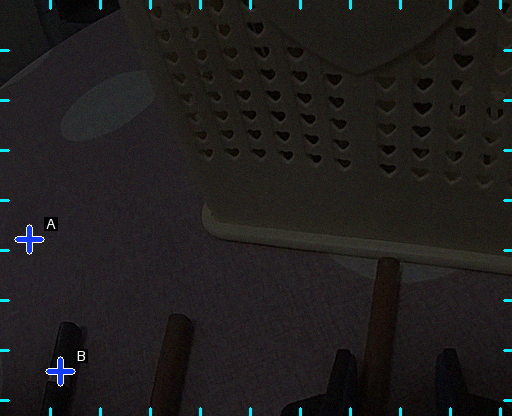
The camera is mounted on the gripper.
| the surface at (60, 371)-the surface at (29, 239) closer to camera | the surface at (60, 371) |
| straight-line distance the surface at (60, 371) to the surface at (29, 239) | 8.3 cm |
